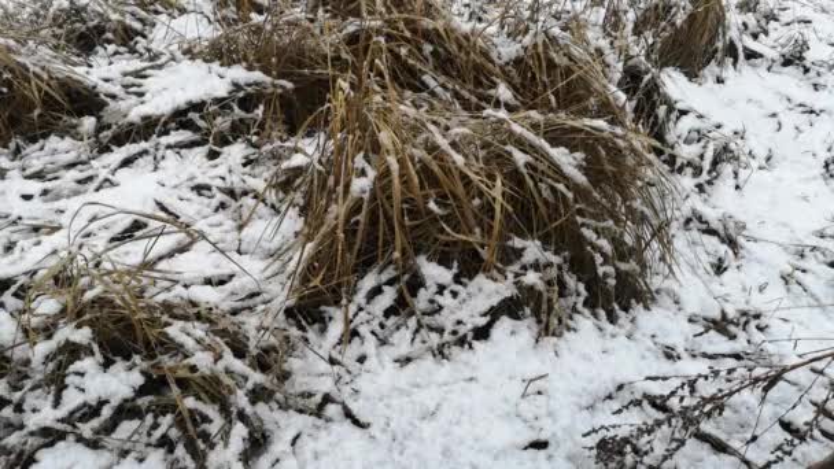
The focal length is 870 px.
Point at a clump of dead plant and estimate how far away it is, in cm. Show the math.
Pixel: (479, 196)
Endpoints: (298, 188), (663, 207)
Apparent size = sqrt((663 - 298)^2 + (207 - 188)^2) = 365 px
Physical size: about 58.0 cm
Distance from the camera = focal length * physical size / apparent size = 870 * 58.0 / 365 = 138.2 cm
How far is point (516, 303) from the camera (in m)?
1.37
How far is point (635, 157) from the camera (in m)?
1.45
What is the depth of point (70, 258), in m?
1.25
